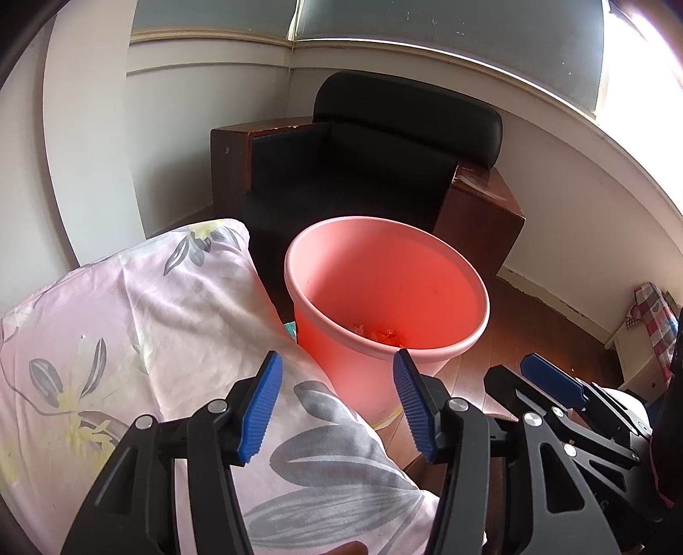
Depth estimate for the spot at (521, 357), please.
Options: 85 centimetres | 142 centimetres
85 centimetres
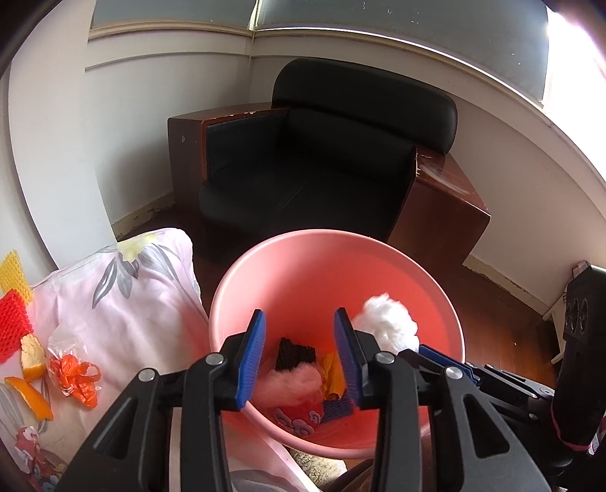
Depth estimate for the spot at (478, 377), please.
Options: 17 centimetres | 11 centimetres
11 centimetres
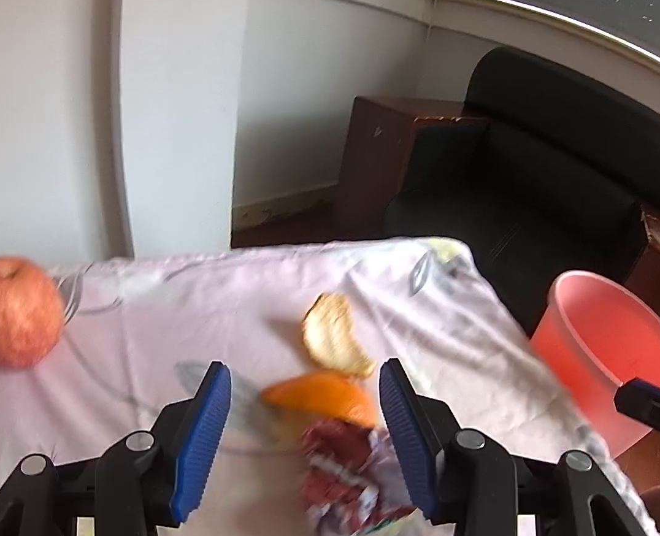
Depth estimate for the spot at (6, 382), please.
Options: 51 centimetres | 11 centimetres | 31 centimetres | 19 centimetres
19 centimetres
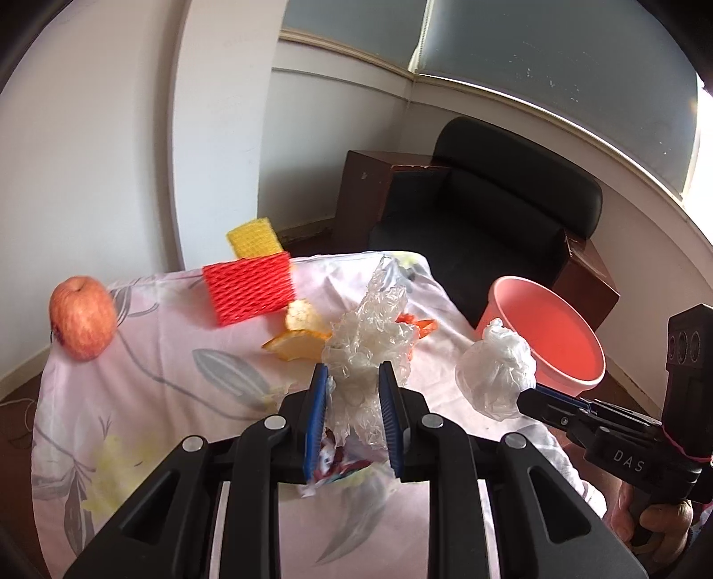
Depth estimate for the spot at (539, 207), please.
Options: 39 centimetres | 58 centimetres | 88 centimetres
88 centimetres
